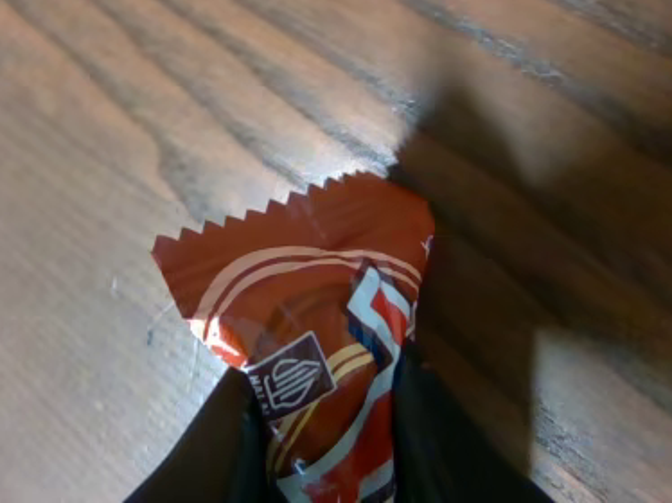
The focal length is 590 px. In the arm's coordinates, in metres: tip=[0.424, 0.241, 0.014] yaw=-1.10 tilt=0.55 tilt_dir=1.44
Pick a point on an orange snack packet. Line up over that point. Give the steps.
Orange snack packet: pixel (293, 281)
Where the gripper would land: (313, 391)
Offset right in the image ≈ 0.002 m
Offset up in the image ≈ 0.021 m
Image right, in the arm's axes = (cos(yaw), sin(yaw)) = (cos(-1.10), sin(-1.10)) = (0.454, -0.891)
Image up, in the arm's axes = (-sin(yaw), cos(yaw)) = (0.891, 0.454)
Move = offset right × image right + offset up × image up = 0.002 × (0.454, -0.891) + 0.021 × (0.891, 0.454) = (0.020, 0.008) m
New position = tip + move = (0.424, 0.241) + (0.020, 0.008) = (0.444, 0.249) m
Distance to move = √(0.020² + 0.008²) = 0.022 m
Lined up already (within 0.02 m)? 0.022 ≥ 0.02, so no
